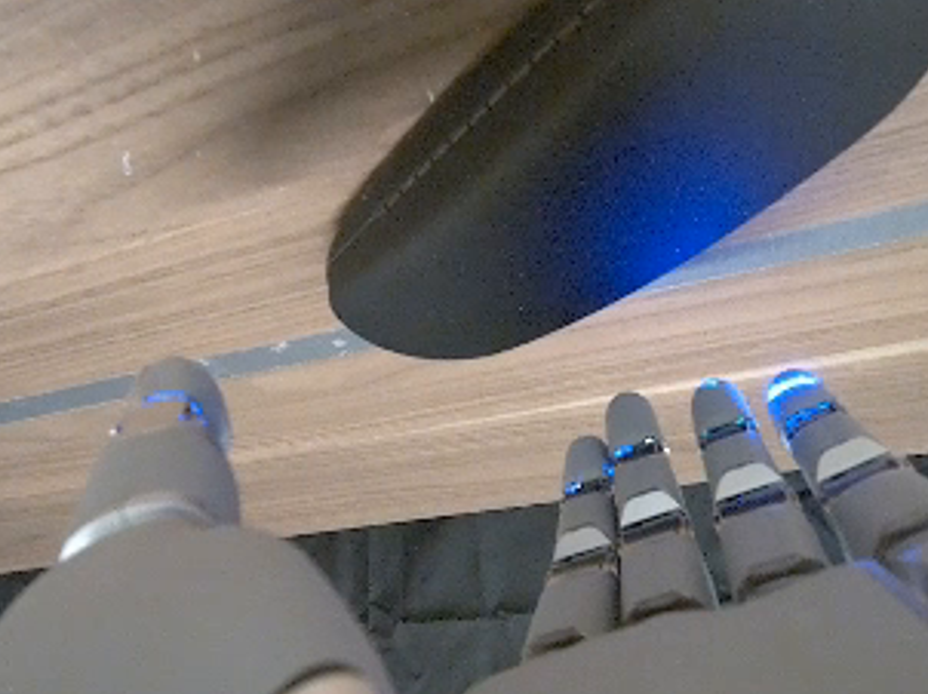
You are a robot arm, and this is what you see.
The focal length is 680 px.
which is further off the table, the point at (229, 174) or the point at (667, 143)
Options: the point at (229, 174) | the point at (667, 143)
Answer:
the point at (667, 143)
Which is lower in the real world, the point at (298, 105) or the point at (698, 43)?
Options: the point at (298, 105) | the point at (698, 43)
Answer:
the point at (298, 105)
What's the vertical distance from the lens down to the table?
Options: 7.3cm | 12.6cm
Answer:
12.6cm
